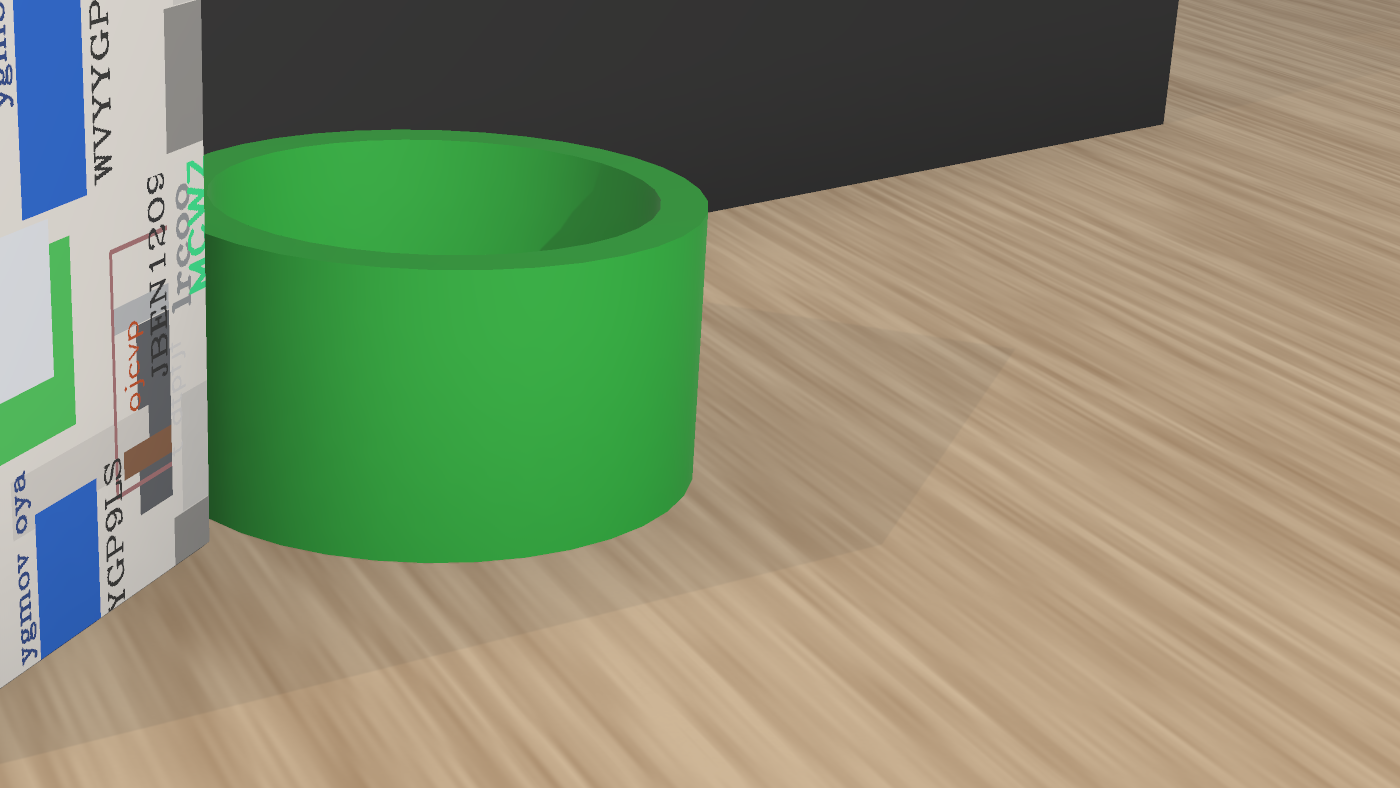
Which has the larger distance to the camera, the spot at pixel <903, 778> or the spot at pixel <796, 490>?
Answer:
The spot at pixel <796, 490>.
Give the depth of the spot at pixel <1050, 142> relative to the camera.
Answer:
0.665 metres.
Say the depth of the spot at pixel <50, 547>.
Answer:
0.319 metres.
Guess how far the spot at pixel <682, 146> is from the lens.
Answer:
0.561 metres.
